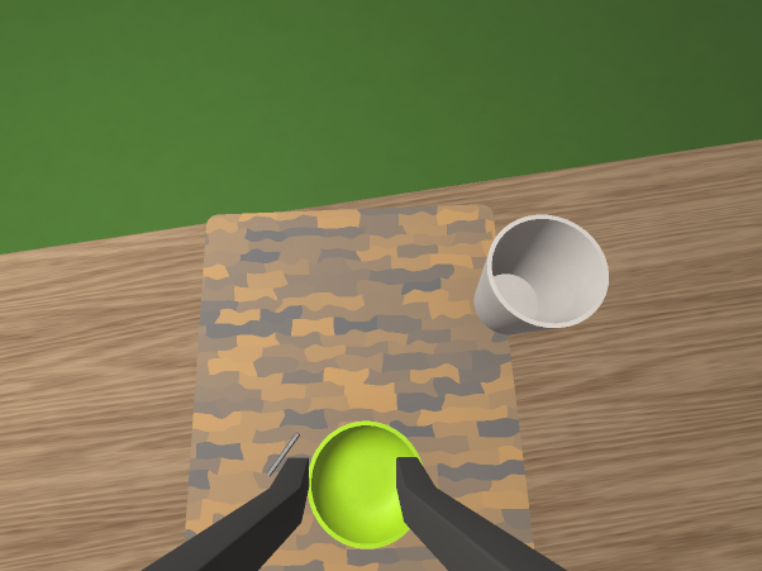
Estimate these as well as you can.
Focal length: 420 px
Work out how far left or right the cup is from the claw. Measure in cm. Count left as positive.
=> -14.7
right of the claw: the spot at (201, 407)? True or false?
=> false
how far left-right is the bowl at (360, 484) relative to the hand
Measure in cm. Positive means left.
=> -0.5
Fingertips to the driver bit, what's the distance? Measure in cm.
=> 19.8
Tell me the distance between the camera and the bowl. Measure in cm.
=> 31.1
